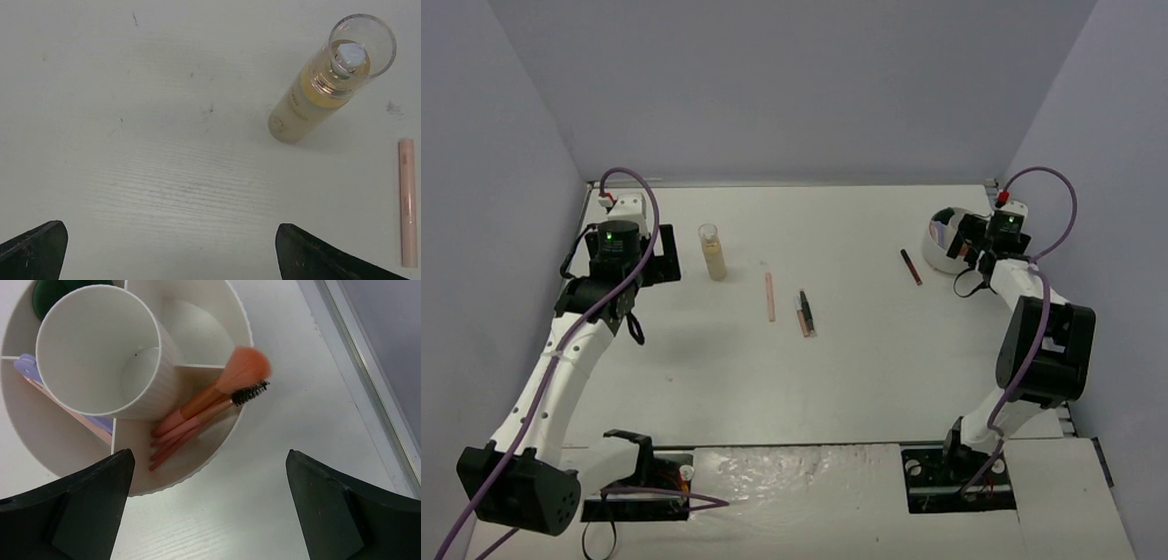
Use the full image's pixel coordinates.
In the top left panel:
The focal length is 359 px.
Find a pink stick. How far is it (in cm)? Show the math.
Location: (407, 201)
Endpoints: (405, 138), (409, 267)
Span in the image = sqrt((409 - 405)^2 + (267 - 138)^2) = 129 px
Real span ≈ 13.1 cm
Distance = focal length * real span / span in the image = 359 * 13.1 / 129 = 36.5 cm
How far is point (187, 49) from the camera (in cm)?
38.7
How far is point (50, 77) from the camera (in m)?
0.386
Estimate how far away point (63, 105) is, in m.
0.382
